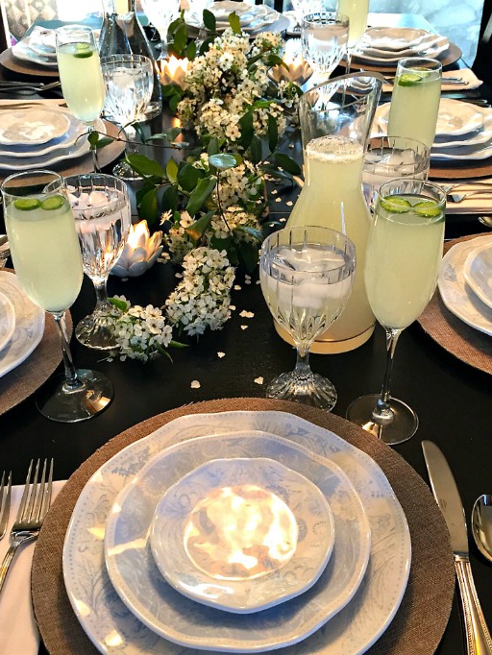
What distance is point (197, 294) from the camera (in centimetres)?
78

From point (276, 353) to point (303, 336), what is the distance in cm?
10

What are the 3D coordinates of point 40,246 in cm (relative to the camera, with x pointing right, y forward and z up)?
(-20, 65, 8)

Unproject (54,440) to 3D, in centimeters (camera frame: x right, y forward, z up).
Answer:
(-19, 66, -11)

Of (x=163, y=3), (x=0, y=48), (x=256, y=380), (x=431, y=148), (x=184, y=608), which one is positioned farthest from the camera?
(x=0, y=48)

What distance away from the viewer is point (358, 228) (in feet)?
2.56

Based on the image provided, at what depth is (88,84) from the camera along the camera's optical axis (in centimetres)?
108

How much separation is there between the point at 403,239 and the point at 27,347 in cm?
43

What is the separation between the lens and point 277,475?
56 centimetres

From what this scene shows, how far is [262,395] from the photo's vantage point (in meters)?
0.71

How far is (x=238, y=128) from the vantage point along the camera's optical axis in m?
0.90

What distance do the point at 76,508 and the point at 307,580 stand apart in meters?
0.20

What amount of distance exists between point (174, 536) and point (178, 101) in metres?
0.84

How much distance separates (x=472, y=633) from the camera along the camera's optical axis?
482 millimetres

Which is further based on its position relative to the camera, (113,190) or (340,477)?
(113,190)

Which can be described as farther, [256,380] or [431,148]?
[431,148]

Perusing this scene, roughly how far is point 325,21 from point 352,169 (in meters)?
0.67

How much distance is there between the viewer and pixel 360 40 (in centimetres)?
163

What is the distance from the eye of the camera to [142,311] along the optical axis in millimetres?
751

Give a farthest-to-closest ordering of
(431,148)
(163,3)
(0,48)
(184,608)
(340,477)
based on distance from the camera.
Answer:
(0,48), (163,3), (431,148), (340,477), (184,608)

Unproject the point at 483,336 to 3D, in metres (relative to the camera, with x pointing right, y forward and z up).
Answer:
(0.28, 0.77, -0.01)

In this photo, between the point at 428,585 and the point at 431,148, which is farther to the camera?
the point at 431,148

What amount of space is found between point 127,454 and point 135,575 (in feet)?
0.43
